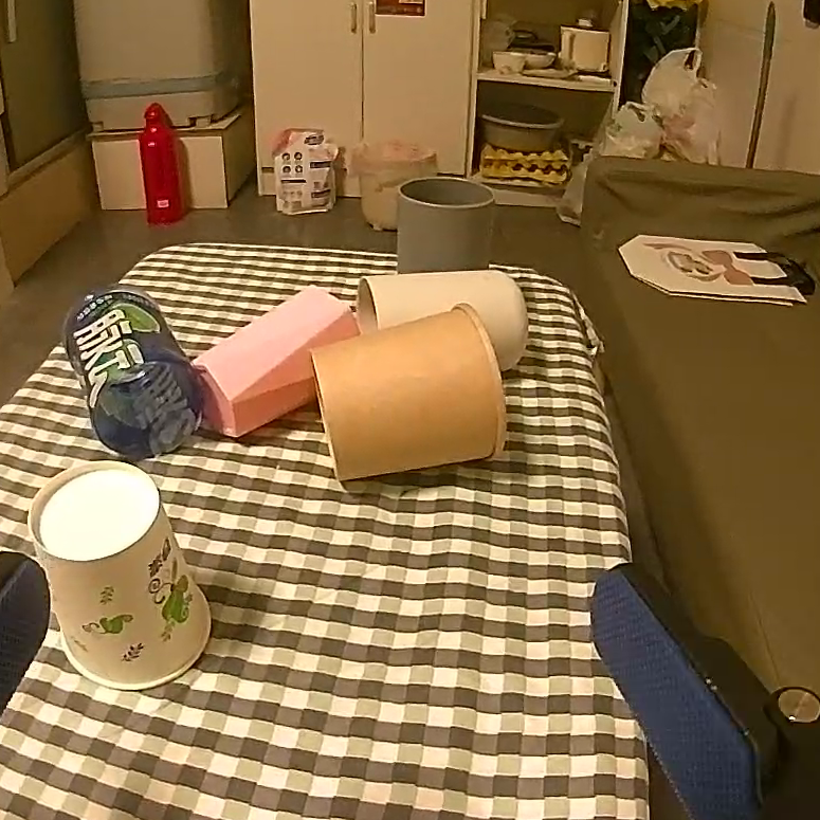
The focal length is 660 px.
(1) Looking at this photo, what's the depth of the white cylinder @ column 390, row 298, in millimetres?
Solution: Estimated at 392 mm.
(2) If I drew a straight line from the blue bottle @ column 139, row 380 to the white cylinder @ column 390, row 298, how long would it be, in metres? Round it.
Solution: About 0.16 m apart.
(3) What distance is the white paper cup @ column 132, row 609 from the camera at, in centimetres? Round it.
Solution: 23 cm from the camera.
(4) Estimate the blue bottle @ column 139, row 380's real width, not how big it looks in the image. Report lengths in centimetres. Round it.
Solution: I'd put it at 6 cm.
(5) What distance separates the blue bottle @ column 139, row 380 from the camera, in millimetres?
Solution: Somewhere near 338 mm.
